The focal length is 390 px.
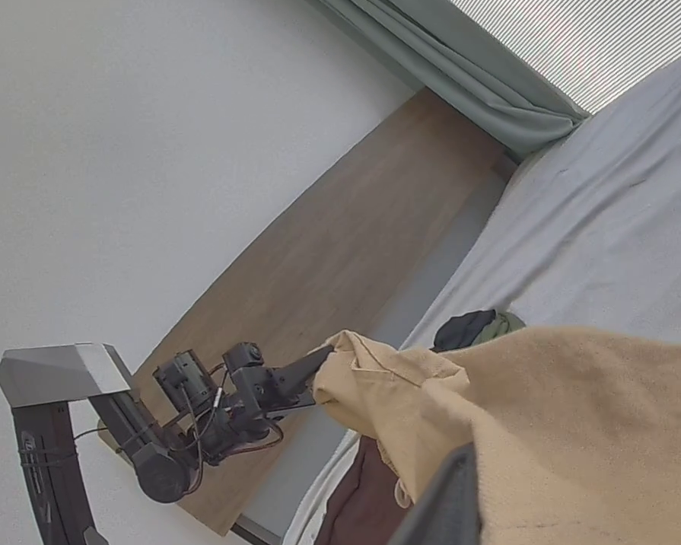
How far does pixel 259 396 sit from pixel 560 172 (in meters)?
0.868

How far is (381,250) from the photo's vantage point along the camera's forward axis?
116.3 centimetres

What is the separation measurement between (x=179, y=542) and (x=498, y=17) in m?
1.667

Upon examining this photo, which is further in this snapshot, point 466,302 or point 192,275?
point 192,275

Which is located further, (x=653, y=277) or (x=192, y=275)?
(x=192, y=275)

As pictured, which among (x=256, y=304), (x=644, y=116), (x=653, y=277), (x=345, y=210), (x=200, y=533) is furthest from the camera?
(x=345, y=210)

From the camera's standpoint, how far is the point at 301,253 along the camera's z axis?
1.120 metres

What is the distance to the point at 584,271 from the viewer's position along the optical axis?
483mm

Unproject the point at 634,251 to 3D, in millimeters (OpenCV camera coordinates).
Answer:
(363, -22, 399)

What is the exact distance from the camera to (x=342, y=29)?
4.673 ft

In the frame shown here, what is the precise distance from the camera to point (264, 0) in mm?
1389

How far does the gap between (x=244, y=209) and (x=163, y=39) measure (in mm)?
711

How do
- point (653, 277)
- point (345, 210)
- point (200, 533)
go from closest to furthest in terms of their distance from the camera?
point (653, 277)
point (200, 533)
point (345, 210)

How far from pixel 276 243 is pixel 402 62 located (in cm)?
75.5

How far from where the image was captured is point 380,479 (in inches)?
21.31

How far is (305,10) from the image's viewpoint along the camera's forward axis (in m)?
1.421

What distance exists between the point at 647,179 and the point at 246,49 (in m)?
1.329

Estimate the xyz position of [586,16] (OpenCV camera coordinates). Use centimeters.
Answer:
(67.2, -77.1, 86.1)

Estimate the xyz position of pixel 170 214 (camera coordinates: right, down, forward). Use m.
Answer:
(-0.473, -0.149, 1.107)

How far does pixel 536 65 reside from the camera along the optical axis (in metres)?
1.087

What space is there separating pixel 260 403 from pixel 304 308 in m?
0.650

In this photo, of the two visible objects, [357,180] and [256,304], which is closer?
[256,304]

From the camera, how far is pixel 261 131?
1.236m
